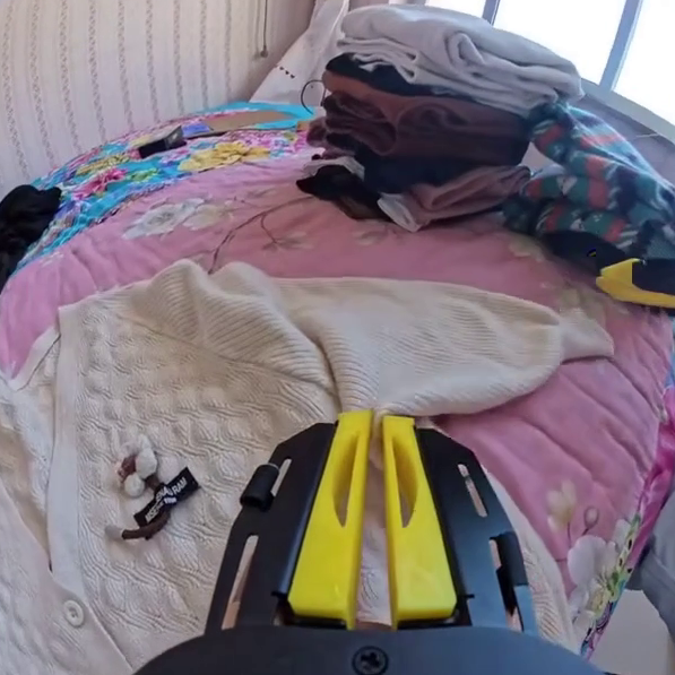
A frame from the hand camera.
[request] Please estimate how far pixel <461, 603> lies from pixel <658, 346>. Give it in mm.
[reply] My estimate is 468 millimeters.
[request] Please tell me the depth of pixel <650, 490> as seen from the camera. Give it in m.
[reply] Pixel <650, 490> sits about 0.182 meters away.
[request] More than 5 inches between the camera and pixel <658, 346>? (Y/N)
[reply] Y
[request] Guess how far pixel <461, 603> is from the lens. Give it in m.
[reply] Depth: 0.047 meters.
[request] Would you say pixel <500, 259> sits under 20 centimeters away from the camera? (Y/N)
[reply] N
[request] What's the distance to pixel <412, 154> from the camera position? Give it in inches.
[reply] The camera is 14.5 inches from pixel <412, 154>.
